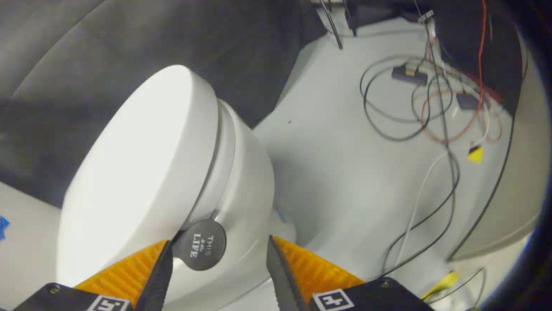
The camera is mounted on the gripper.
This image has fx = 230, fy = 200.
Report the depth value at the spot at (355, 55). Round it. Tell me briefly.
About 30 inches.
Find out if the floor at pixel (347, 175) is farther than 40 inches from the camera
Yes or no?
no
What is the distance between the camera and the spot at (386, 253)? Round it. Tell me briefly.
Depth: 15 inches.
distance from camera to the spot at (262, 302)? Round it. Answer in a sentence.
That's 16 inches.
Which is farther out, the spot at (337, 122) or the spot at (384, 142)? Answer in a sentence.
The spot at (337, 122) lies farther out.
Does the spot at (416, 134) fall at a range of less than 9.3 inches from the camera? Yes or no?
no
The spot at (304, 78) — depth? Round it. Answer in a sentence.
The depth is 33 inches.
